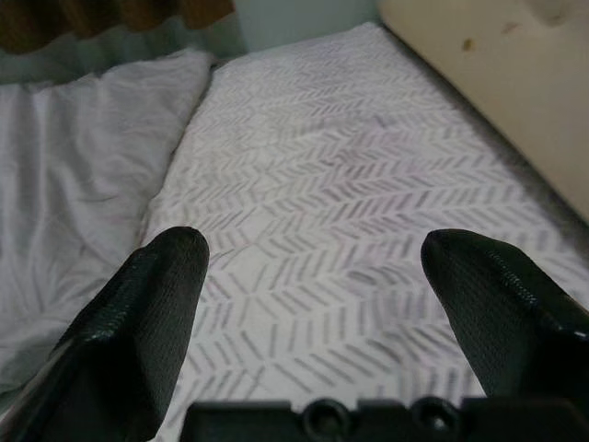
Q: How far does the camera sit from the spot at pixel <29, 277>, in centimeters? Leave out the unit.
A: 40.4
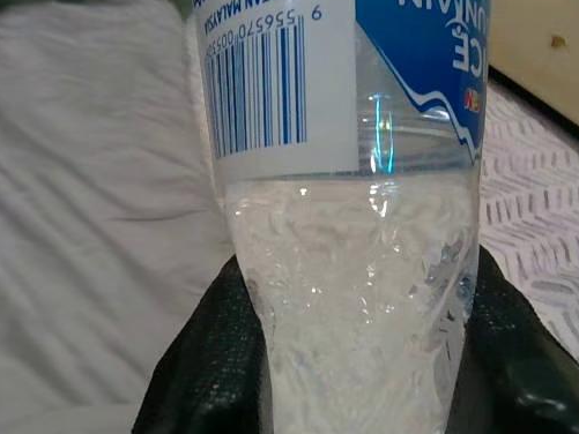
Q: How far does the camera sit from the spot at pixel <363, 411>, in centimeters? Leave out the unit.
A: 7.6
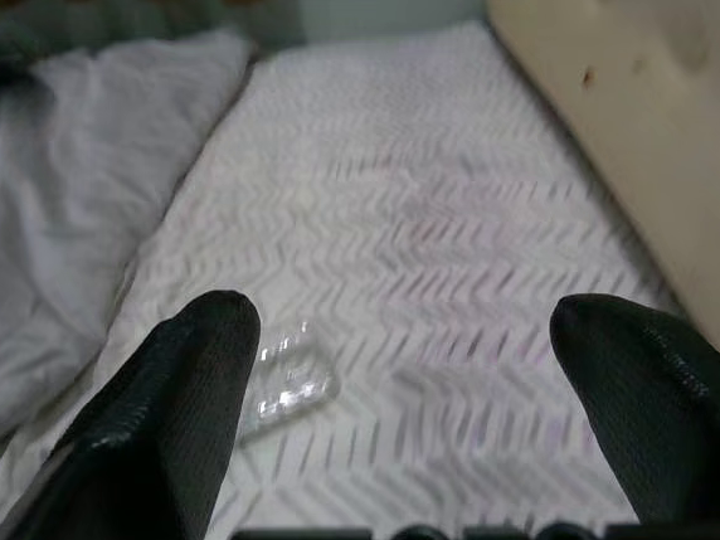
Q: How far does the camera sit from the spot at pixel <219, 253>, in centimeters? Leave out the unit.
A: 49.9
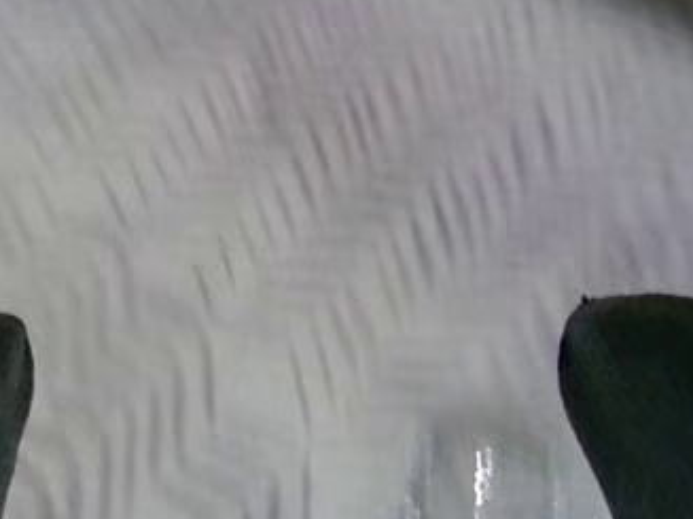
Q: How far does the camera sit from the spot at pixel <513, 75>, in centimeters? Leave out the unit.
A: 45.4
